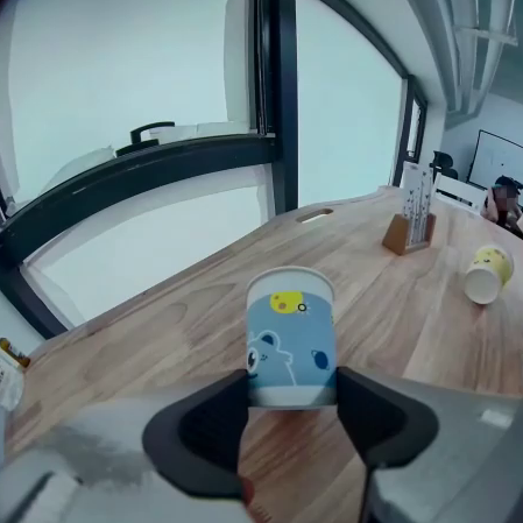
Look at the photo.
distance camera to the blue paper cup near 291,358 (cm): 9
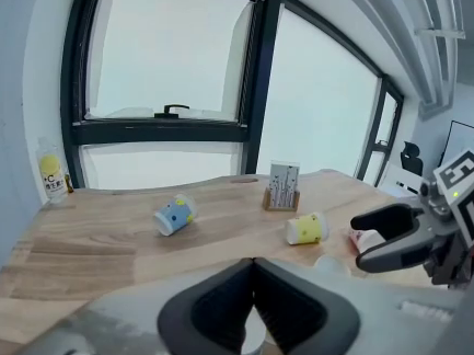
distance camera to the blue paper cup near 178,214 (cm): 33
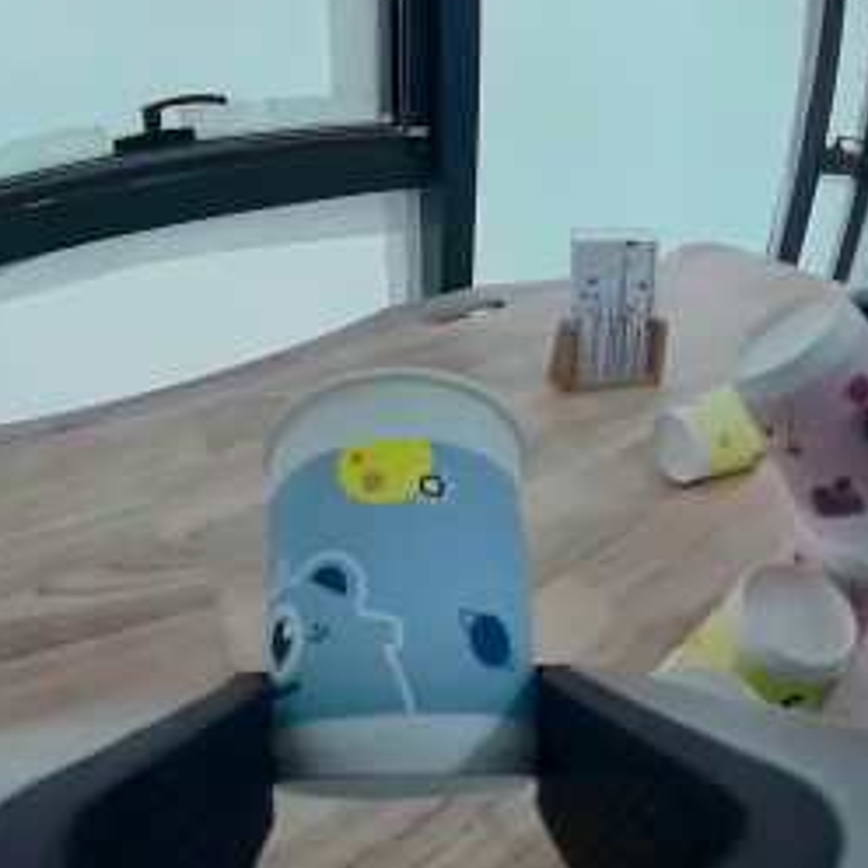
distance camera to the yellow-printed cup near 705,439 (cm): 33
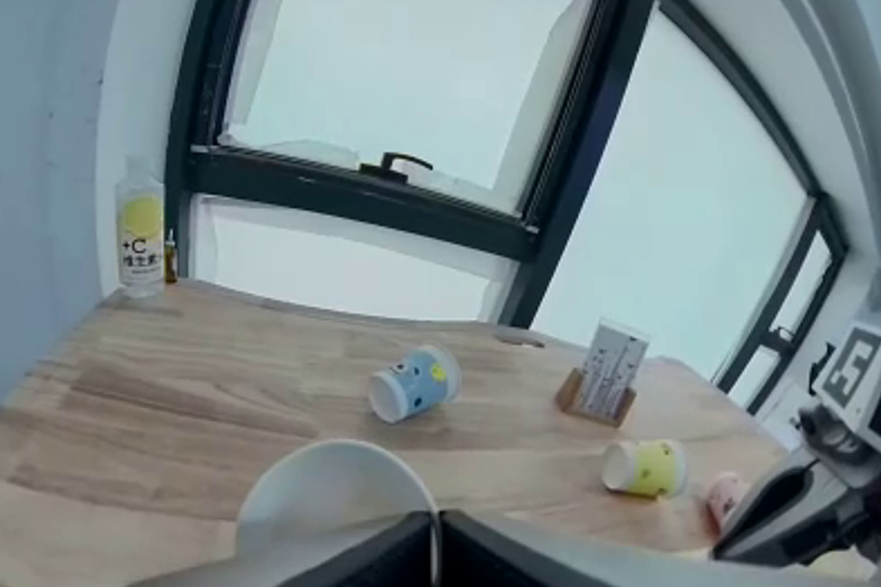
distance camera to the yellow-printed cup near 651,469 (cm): 32
